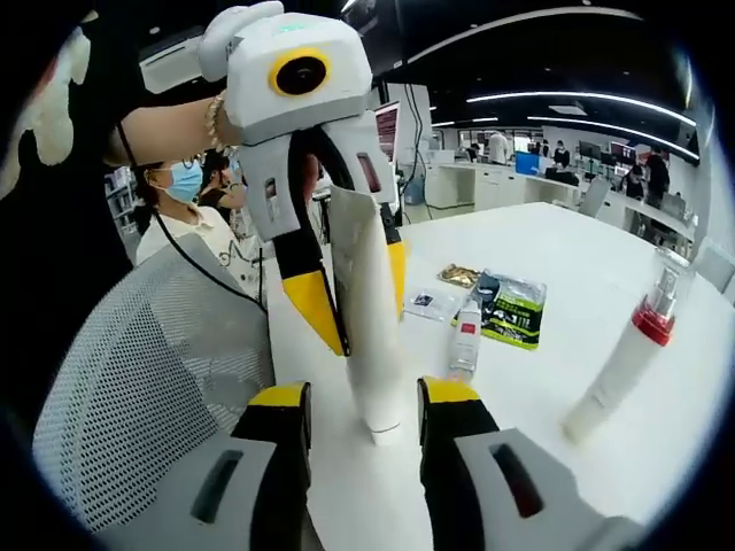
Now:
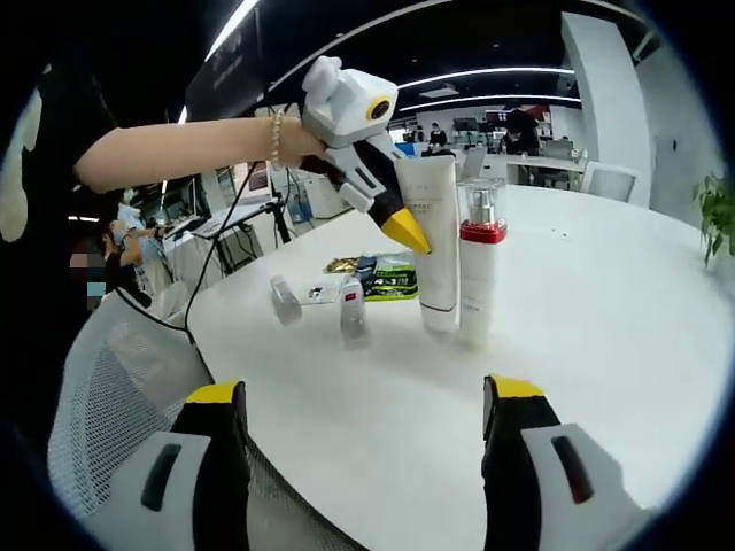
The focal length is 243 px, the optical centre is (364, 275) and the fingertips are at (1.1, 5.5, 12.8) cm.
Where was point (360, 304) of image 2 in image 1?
[476, 342]
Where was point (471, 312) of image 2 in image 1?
[594, 405]
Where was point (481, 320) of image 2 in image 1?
[598, 417]
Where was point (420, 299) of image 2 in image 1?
[538, 355]
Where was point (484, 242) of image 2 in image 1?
[654, 340]
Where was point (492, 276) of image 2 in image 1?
[637, 378]
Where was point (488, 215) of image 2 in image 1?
[668, 306]
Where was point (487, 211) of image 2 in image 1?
[670, 302]
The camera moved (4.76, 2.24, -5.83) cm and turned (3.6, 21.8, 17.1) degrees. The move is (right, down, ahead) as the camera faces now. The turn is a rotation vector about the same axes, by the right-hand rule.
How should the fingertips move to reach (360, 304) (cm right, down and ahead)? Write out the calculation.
Same point in image 1: (476, 342)
Lens distortion: too large to triangulate
Depth by eye ~ 30.8 cm
Right of the camera = (x - centre x) * depth / focal length = (360 - 364) * 30.8 / 243 = -0.5 cm
Down from the camera = (y - centre y) * depth / focal length = (304 - 275) * 30.8 / 243 = 3.7 cm
Offset = (right, down, depth) - fingertips = (-0.5, 3.7, 30.8) - (1.1, 5.5, 12.8) = (-1.6, -1.8, 18.0) cm
Between the fingers? no
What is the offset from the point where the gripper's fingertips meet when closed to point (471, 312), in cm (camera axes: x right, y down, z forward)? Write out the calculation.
Same point in image 1: (594, 405)
Lens distortion: too large to triangulate
Depth by eye ~ 21.6 cm
Right of the camera ~ 10.3 cm
Down from the camera ~ 3.6 cm
Offset = (right, down, depth) - fingertips = (10.3, 3.6, 21.6) - (1.1, 5.5, 12.8) = (9.2, -1.9, 8.8) cm
Between the fingers? no
